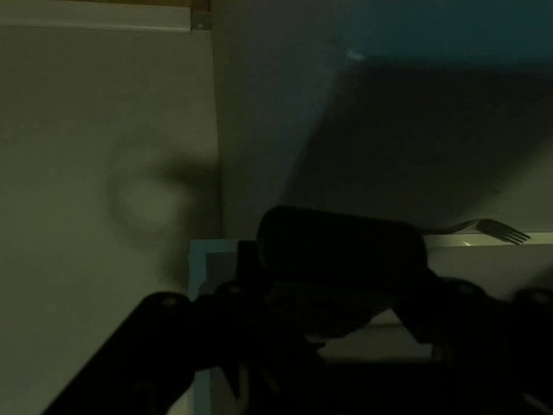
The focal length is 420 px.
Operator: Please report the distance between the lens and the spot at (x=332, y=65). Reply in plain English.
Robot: The spot at (x=332, y=65) sits 0.228 metres from the camera.
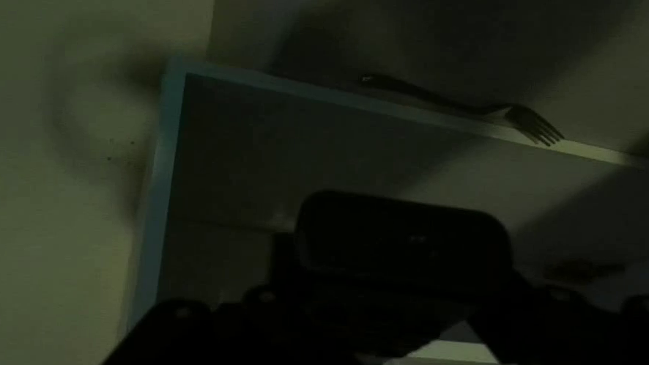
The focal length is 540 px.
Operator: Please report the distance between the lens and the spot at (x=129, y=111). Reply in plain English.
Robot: The spot at (x=129, y=111) sits 0.739 metres from the camera.
